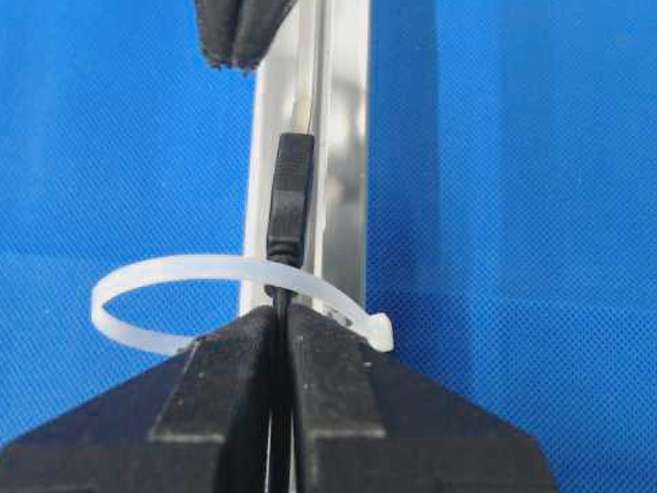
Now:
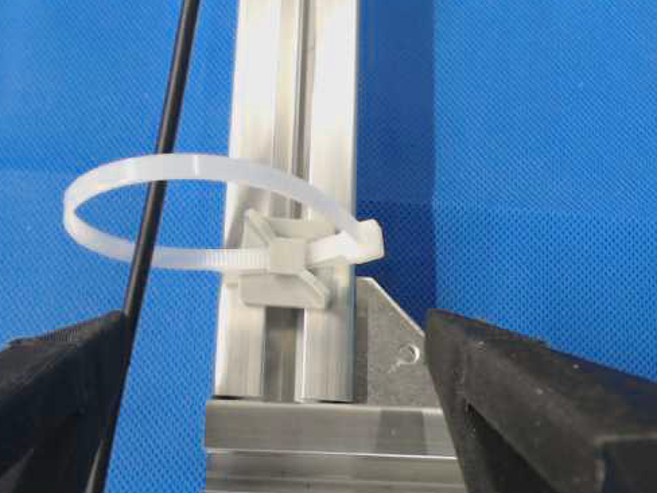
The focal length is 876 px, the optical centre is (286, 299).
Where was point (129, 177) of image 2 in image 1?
[153, 275]
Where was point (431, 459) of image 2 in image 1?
out of view
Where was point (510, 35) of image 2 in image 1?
[514, 132]
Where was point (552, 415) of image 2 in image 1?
on the gripper
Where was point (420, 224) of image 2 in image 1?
[428, 313]
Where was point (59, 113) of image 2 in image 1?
[80, 201]
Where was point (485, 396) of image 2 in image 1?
on the gripper
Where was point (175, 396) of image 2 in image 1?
hidden
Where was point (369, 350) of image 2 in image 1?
hidden
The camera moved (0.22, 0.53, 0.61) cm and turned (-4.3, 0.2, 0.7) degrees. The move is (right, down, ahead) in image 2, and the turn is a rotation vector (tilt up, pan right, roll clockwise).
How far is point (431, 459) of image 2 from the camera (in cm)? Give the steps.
Same point in image 1: out of view, so can't triangulate
Depth by eye ≈ 17.6 cm
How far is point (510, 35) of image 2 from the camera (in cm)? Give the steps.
Same point in image 1: (514, 132)
Lens distortion: small
With the camera's turn undone = (514, 132) rotated by (4.3, -0.2, -0.7) degrees = (512, 60)
Parallax in y = 60 - 35 = 25 px
Pixels from centre = 60 - 299 = -239 px
Depth = (focal length × move down - pixels from centre × move ahead) / parallax = (876 × 0.53 - (-239) × 0.61) / 25 = (464.28 - (-145.79)) / 25 = 610.07 / 25 = 24.4 cm
